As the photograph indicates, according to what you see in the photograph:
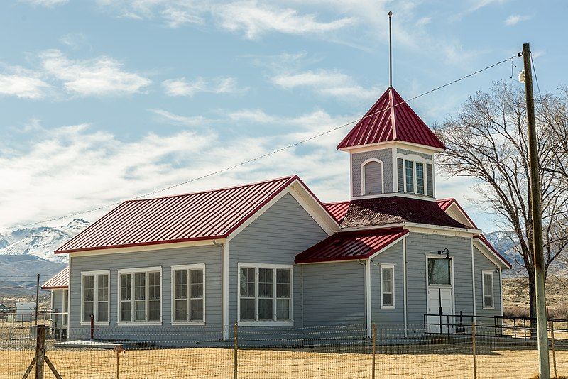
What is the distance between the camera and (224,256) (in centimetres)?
3312

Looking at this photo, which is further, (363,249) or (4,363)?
(363,249)

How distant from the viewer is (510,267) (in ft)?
146

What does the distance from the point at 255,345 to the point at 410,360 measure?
685cm

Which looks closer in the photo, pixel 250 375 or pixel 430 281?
pixel 250 375

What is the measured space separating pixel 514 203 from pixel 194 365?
24.6 metres

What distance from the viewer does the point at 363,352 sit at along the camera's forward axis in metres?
30.4

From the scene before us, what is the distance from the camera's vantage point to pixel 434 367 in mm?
26641

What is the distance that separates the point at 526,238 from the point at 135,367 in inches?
1097

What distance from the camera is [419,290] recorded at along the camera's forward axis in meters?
36.2

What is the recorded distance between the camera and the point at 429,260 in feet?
121

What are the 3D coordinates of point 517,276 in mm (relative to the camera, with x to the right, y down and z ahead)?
(14150, 5277, 55562)

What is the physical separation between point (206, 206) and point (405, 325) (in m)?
9.25

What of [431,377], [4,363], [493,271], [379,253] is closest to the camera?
[431,377]

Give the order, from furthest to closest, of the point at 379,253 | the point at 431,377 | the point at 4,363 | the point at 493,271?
the point at 493,271 > the point at 379,253 > the point at 4,363 > the point at 431,377

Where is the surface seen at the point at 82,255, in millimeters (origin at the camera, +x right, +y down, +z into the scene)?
(-8695, 2837, 39562)

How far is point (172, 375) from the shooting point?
24.3 meters

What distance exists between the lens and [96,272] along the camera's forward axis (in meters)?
38.7

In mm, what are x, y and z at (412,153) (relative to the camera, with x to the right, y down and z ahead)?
(5540, -1550, 39594)

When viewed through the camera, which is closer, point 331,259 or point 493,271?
point 331,259

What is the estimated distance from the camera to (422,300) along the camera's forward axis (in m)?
36.2

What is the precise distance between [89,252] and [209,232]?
25.6 ft

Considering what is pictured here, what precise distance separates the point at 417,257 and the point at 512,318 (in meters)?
4.61
